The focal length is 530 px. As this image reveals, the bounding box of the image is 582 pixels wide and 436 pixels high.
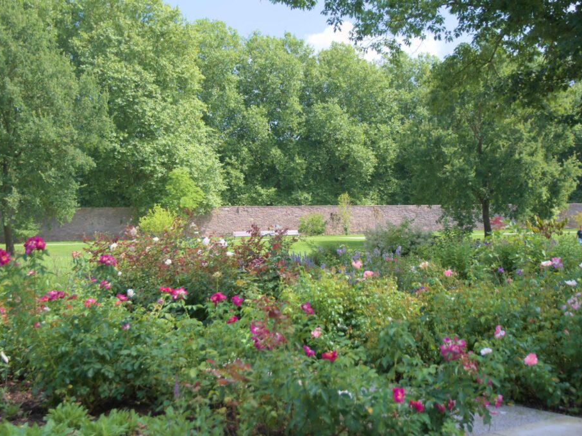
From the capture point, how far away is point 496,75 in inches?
438

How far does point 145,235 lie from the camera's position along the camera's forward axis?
6.85 metres

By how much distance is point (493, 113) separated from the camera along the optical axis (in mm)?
11256

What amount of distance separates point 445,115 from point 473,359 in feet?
52.9

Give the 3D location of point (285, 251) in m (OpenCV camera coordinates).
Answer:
(-0.07, 0.46, 7.11)

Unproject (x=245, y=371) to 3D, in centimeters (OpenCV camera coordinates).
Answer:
(-23, 79, 271)

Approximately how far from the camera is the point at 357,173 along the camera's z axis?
37658mm

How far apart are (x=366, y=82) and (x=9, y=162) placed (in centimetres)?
2691

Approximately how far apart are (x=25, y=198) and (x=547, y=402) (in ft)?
64.2

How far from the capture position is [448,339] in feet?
9.76

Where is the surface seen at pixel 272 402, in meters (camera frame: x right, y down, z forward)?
(-0.10, 0.94, 2.69)

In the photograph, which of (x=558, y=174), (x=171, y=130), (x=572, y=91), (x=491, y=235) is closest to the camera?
(x=491, y=235)

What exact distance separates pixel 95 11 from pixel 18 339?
27.9 meters

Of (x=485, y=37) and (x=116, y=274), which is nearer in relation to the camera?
(x=116, y=274)

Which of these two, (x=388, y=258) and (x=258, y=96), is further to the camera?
(x=258, y=96)

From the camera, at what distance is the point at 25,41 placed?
19.6 m

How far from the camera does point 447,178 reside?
58.4ft

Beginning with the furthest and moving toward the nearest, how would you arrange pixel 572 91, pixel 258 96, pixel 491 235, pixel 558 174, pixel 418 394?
pixel 258 96 → pixel 558 174 → pixel 572 91 → pixel 491 235 → pixel 418 394

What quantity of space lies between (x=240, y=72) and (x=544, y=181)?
961 inches

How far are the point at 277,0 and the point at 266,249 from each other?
15.2 feet

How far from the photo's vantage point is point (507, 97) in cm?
958

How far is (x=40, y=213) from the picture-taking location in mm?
20562

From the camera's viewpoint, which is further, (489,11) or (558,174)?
(558,174)
